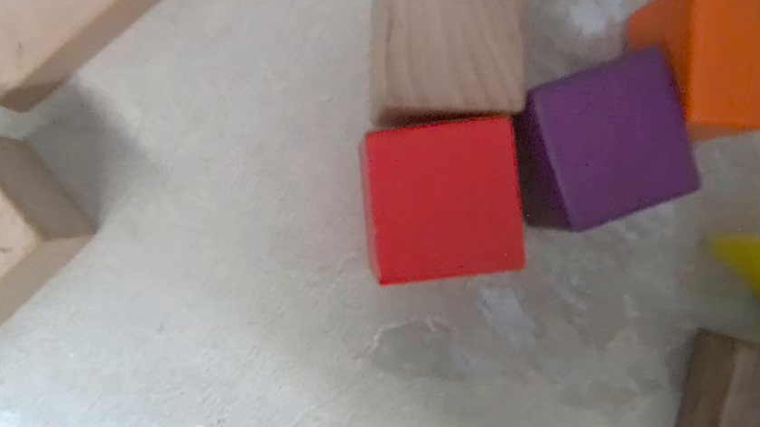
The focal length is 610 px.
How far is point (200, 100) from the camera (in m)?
0.153
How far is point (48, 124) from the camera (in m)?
0.153
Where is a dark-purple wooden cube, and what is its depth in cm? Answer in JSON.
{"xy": [603, 141], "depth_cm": 12.6}
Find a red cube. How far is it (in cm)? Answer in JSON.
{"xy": [434, 171], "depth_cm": 12.4}
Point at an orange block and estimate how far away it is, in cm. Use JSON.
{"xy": [718, 20], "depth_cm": 12.6}
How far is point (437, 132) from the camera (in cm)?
12.4
